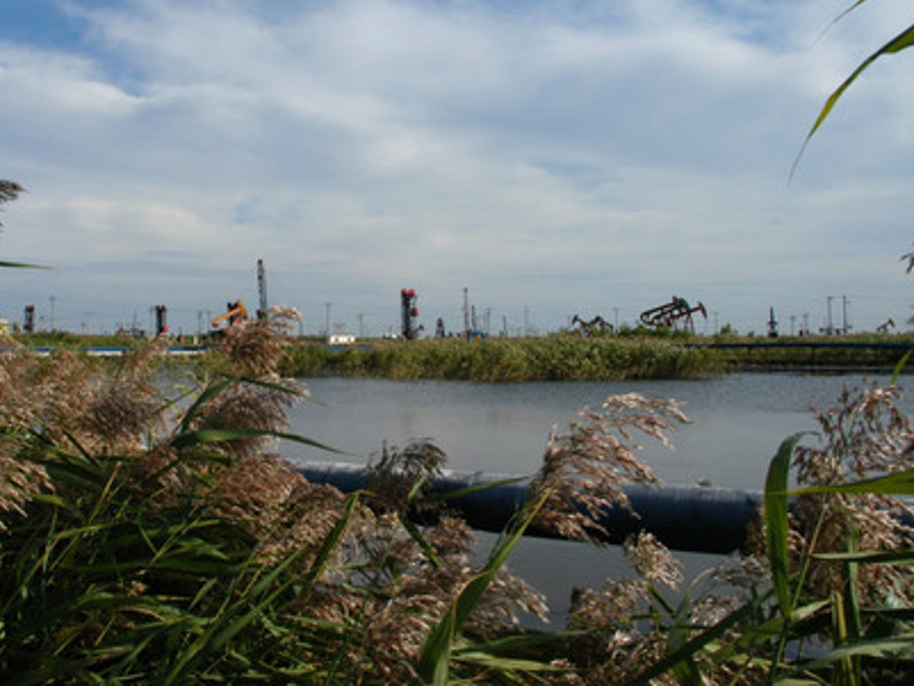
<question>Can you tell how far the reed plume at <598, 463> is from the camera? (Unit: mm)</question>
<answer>Roughly 1941 mm.</answer>
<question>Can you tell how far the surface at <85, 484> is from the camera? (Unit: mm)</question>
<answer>Roughly 2145 mm.</answer>
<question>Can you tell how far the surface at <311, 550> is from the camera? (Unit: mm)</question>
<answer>Roughly 1996 mm.</answer>
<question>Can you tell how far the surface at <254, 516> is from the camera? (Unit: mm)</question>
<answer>Roughly 2045 mm.</answer>
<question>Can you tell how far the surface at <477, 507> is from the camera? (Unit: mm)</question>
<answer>Roughly 2774 mm.</answer>
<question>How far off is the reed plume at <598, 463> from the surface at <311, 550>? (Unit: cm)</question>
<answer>50.1 cm or so.</answer>
